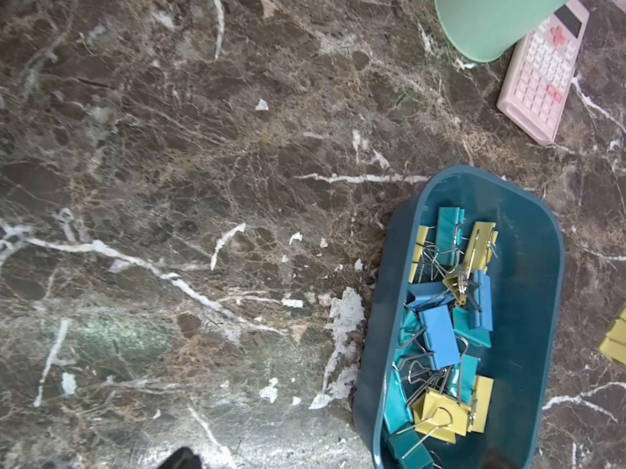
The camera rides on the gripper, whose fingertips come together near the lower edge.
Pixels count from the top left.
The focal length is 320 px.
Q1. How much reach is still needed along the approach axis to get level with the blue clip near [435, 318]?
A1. 0.184 m

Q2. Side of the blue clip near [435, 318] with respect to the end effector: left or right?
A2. right

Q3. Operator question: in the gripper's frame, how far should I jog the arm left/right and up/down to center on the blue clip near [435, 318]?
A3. right: 0.089 m and down: 0.070 m

